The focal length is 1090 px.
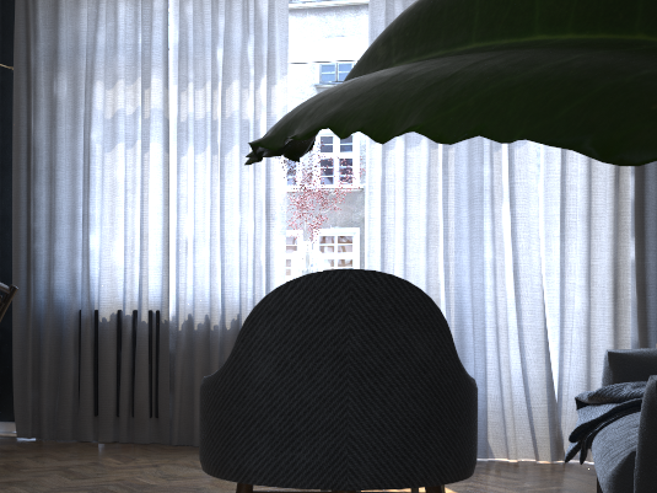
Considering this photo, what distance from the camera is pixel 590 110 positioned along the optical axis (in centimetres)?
23

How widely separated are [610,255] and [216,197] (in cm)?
206

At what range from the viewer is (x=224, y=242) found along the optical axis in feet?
19.2

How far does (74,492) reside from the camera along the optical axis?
4.27 metres

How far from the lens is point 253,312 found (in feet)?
7.46

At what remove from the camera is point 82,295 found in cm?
604

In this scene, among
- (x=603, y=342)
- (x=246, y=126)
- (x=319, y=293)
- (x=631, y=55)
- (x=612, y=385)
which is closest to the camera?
(x=631, y=55)

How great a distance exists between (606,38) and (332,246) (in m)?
5.89

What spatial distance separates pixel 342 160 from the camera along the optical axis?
6192 millimetres

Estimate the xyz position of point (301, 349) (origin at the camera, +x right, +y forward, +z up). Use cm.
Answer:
(-6, 222, -21)

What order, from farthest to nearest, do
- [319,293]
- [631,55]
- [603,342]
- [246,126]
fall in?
[246,126], [603,342], [319,293], [631,55]

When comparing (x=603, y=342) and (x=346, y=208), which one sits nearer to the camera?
(x=603, y=342)

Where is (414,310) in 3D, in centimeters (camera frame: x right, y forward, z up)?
(18, 224, -13)

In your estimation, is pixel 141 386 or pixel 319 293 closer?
pixel 319 293

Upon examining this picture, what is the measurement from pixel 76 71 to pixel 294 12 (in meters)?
1.27

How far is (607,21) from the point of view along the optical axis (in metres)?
0.28

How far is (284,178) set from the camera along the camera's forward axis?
231 inches

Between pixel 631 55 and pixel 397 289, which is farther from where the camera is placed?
pixel 397 289

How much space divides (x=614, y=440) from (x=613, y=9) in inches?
121

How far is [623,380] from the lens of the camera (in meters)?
4.28

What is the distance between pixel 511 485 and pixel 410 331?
262cm

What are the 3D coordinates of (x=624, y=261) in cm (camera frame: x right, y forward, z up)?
(145, 542, -8)

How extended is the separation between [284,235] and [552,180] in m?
1.41
